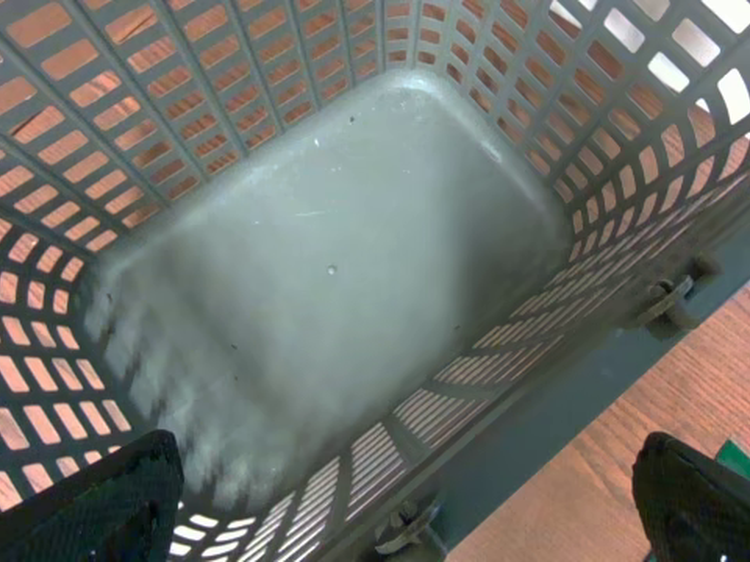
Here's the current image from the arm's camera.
Input: What is the Euclidean distance from the gripper fingertips to the grey basket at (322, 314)?
Options: 0.303 m | 0.550 m
Output: 0.303 m
